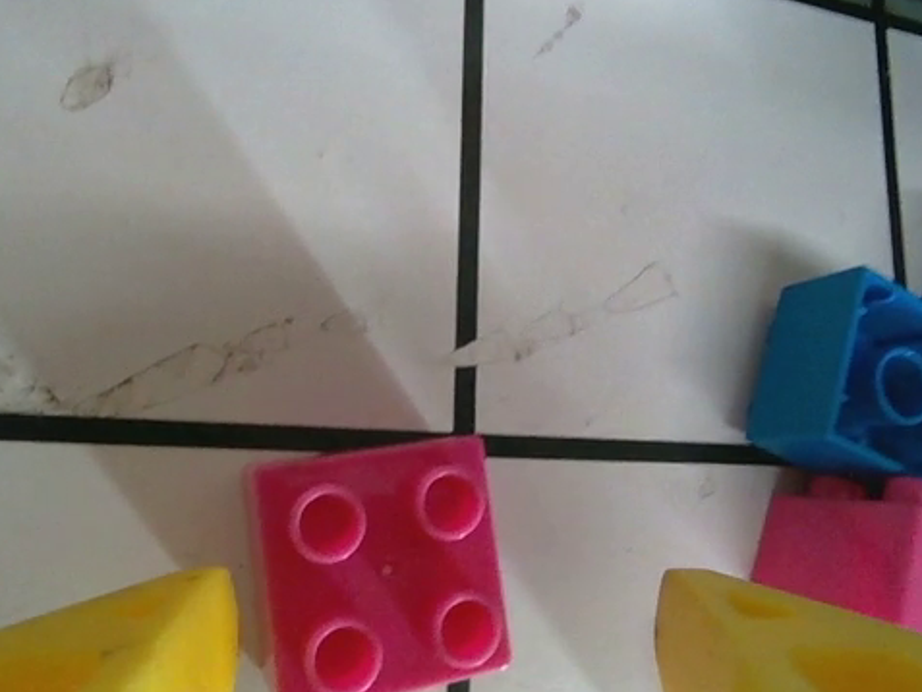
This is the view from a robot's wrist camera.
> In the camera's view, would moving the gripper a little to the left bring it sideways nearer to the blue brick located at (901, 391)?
No.
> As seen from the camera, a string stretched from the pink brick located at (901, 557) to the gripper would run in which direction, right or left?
Left.
